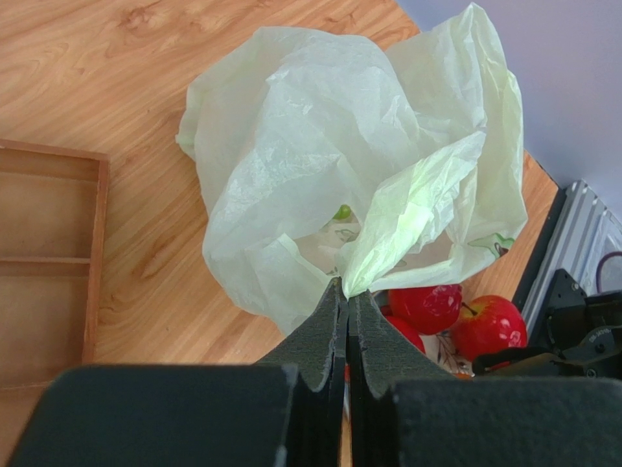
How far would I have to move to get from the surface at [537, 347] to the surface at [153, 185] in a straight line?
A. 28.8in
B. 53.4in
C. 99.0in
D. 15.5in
D. 15.5in
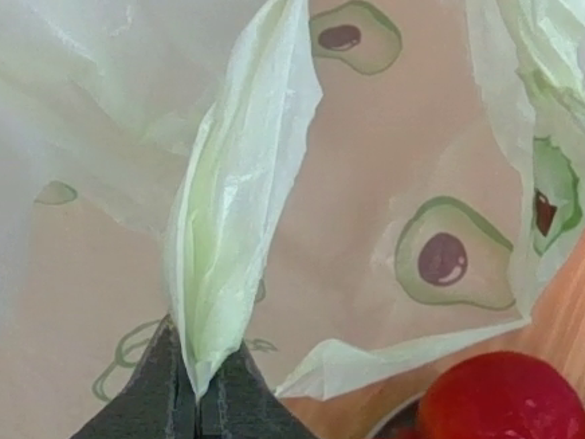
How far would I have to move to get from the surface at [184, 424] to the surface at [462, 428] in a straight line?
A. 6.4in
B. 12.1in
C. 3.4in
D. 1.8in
B. 12.1in
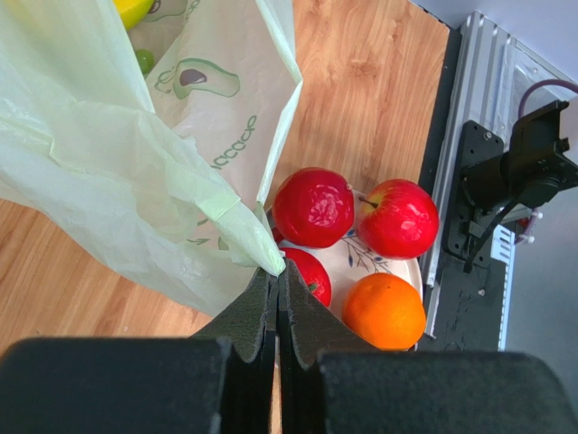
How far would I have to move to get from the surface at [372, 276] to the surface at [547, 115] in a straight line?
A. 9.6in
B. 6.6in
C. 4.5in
A. 9.6in
